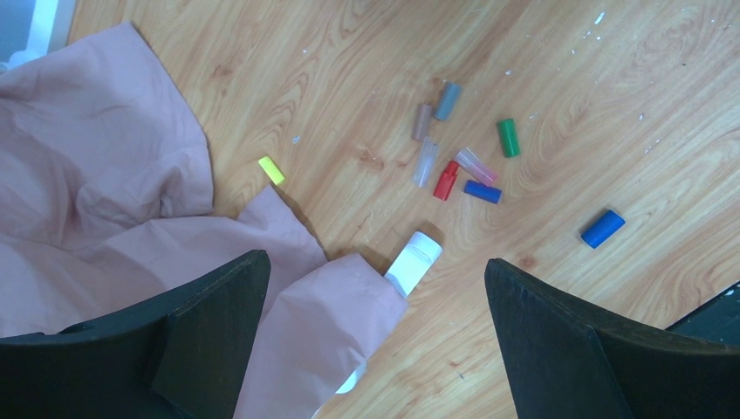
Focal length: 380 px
Tell me whether the jaws would still fall short of the red cap once pushed 9 inches along their axis. Return a boolean.
False
Left of the end effector or right of it, where's the red cap?
Right
